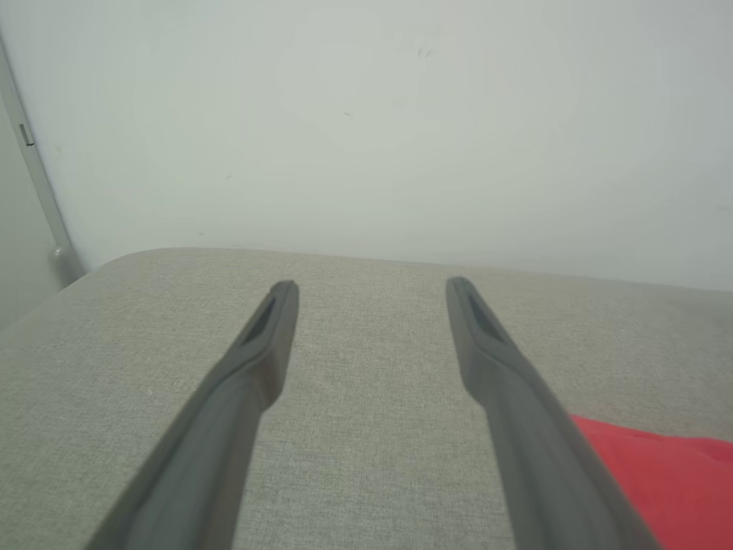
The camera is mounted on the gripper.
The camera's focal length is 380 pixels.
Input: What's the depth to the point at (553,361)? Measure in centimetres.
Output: 32.4 centimetres
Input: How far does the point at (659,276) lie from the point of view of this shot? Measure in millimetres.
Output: 659 millimetres
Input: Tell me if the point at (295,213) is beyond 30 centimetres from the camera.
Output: Yes
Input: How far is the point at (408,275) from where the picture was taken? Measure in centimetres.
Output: 46.4 centimetres
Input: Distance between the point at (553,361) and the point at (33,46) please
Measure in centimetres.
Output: 86.1 centimetres
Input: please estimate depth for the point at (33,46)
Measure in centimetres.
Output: 58.3 centimetres
